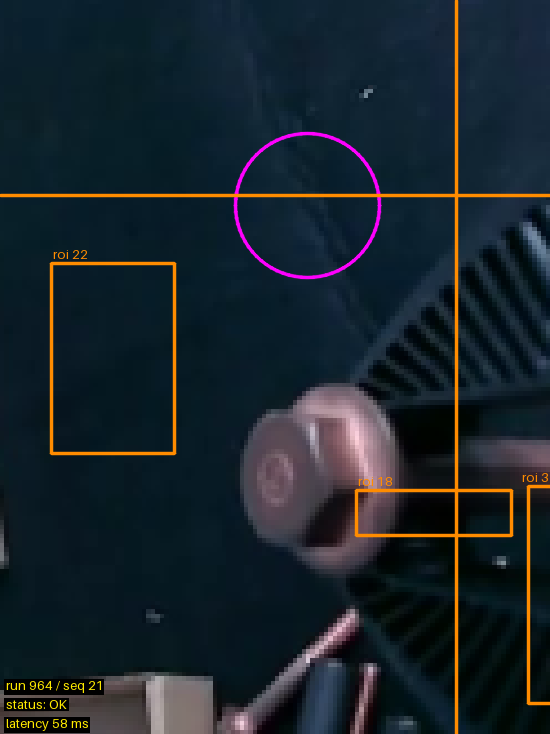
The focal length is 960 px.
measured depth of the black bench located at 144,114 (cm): 48.1
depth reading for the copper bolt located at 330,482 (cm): 11.1
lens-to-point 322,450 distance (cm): 11.2
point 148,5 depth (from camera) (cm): 50.3
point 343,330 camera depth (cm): 39.3
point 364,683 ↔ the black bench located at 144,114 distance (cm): 29.4
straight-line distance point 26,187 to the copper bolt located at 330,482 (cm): 43.1
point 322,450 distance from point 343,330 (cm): 28.3
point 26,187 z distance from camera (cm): 50.5
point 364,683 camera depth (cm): 33.4
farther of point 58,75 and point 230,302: point 58,75
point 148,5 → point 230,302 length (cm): 18.3
